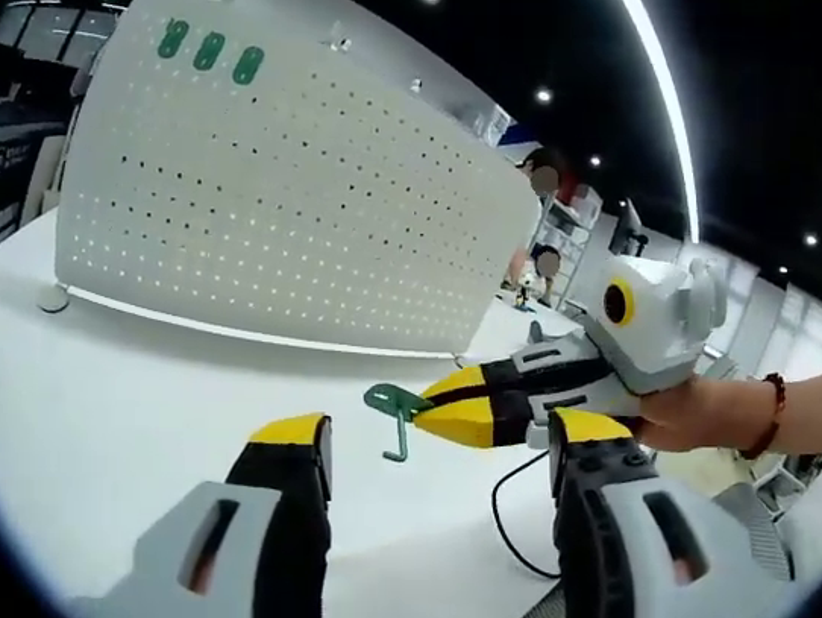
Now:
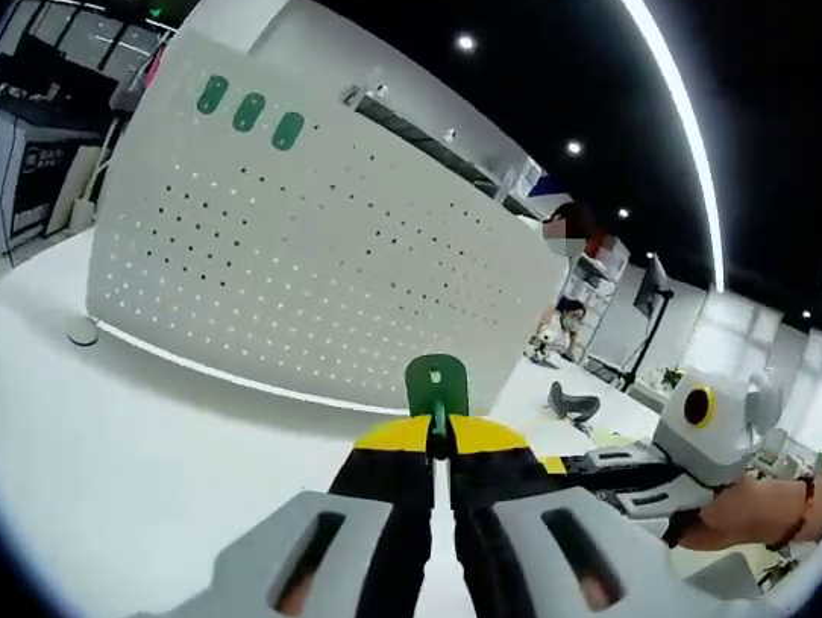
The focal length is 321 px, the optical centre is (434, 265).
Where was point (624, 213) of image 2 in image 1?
[595, 160]
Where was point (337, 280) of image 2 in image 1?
[302, 211]
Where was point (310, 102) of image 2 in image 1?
[268, 37]
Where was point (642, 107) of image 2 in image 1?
[613, 56]
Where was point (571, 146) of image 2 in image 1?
[540, 94]
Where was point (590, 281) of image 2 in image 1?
[564, 228]
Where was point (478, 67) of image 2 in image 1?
[441, 15]
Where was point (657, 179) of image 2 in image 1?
[629, 128]
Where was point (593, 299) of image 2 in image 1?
[567, 247]
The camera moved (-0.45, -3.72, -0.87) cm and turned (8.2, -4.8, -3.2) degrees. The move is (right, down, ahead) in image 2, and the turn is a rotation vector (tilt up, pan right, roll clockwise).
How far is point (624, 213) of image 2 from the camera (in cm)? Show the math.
In image 1: (595, 160)
Lens distortion: too large to triangulate
Depth ≈ 403.7 cm
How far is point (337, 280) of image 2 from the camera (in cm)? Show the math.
In image 1: (302, 211)
Lens distortion: too large to triangulate
Depth ≈ 38.1 cm
